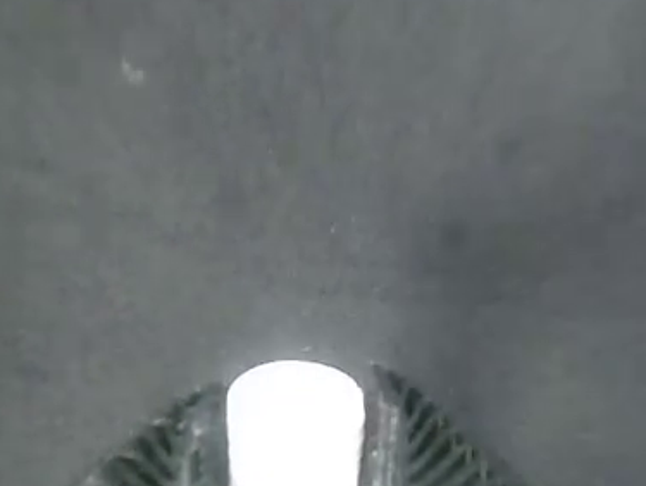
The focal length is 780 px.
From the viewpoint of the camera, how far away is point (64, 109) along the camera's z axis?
16.7 cm

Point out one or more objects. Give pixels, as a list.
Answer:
- white-capped pen (291,469)

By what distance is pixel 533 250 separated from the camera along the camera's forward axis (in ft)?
0.576

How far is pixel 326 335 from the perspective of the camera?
17.9 centimetres

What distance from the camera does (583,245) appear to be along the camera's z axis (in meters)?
0.176

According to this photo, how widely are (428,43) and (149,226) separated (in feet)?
0.234

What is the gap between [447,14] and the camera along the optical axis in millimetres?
164

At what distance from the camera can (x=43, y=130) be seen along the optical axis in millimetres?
168

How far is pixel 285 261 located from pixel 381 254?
0.022 metres

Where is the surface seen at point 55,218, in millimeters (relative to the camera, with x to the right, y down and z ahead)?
(-58, -5, 172)

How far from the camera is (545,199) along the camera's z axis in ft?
0.568

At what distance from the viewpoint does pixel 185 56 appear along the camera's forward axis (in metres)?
0.166

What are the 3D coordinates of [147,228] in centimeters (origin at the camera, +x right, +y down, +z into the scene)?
(-3.8, -0.3, 17.3)

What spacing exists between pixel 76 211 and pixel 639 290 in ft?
0.419

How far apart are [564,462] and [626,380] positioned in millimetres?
25
